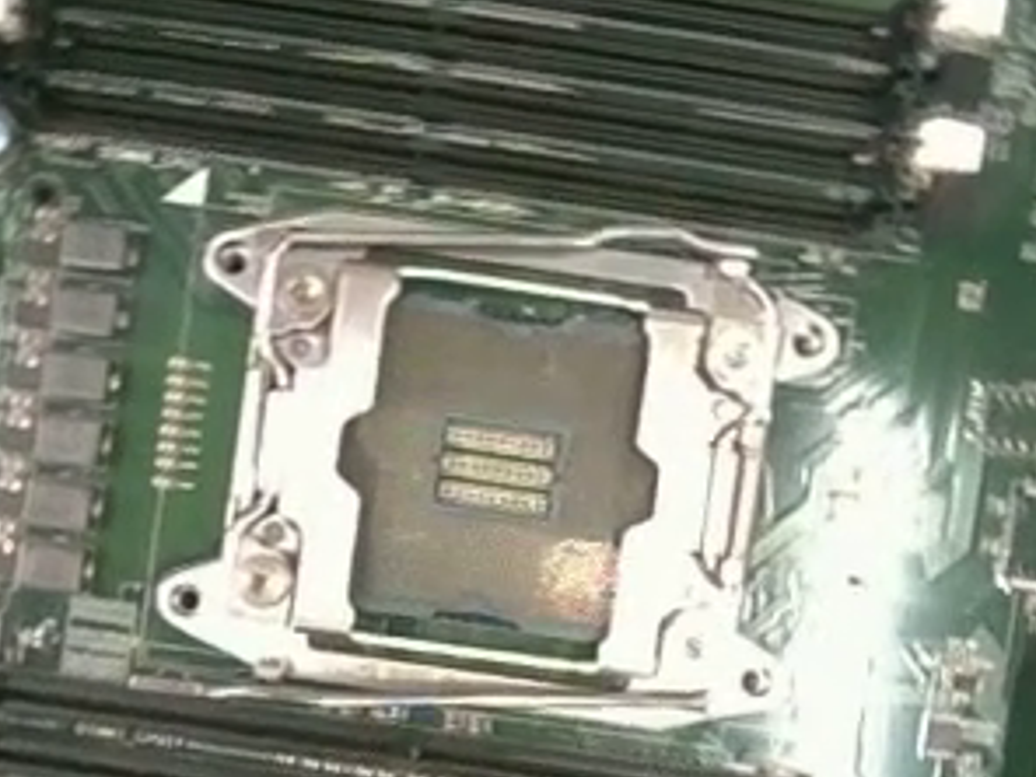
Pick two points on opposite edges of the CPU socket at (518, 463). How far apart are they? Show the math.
Actual size ~ 8.5 cm
Edges: (239, 428), (756, 494)
Size in pixels = sqrt((756 - 239)**2 + (494 - 428)**2) = 521 px
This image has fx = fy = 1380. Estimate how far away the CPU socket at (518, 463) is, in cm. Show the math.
Depth = focal length * actual size / size in pixels = 1380 * 8.5 / 521 = 22.5 cm
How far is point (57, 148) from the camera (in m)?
0.227
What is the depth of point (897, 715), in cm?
22.9
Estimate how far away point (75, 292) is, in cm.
22.3
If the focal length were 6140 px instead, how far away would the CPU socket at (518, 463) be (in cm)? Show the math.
Depth = focal length * actual size / size in pixels = 6140 * 8.5 / 521 = 100.2 cm
